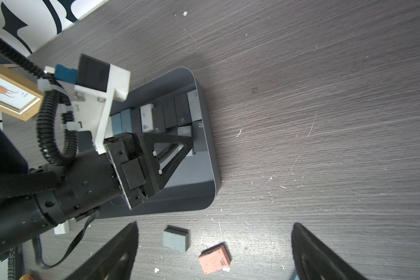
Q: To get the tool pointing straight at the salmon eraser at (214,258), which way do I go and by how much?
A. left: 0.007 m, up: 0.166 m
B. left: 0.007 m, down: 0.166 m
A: B. left: 0.007 m, down: 0.166 m
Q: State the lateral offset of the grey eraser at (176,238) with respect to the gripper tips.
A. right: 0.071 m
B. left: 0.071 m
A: B. left: 0.071 m
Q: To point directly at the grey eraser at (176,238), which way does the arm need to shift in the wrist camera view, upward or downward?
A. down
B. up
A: A. down
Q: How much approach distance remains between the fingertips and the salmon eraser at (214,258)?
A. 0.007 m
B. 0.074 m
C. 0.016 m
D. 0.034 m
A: B. 0.074 m
